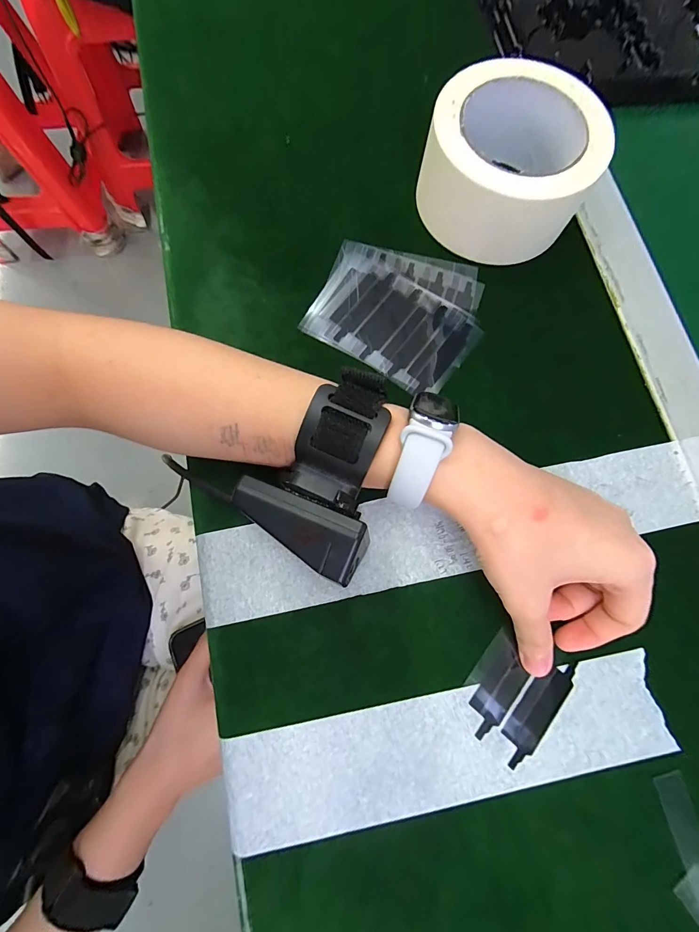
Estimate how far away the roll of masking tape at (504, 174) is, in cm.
25.6
